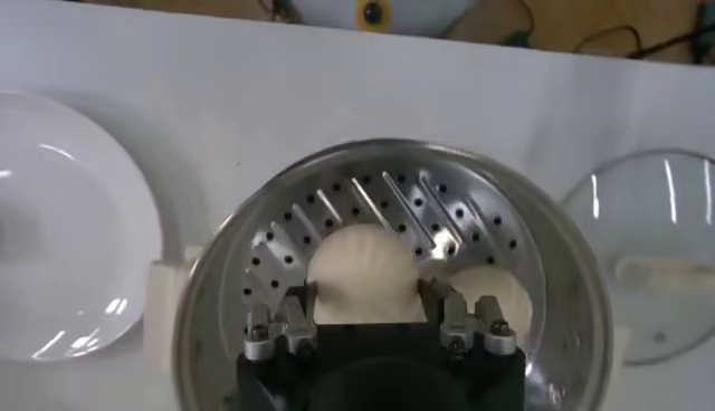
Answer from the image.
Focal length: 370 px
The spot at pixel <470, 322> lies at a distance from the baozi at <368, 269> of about 3 inches.
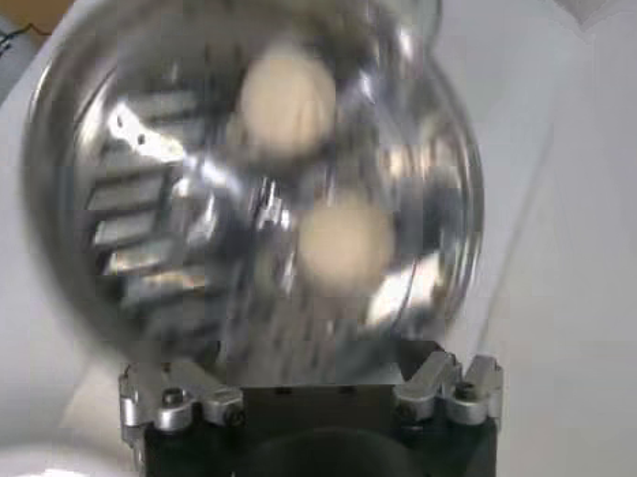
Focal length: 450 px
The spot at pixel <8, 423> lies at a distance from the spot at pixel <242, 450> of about 15 inches.
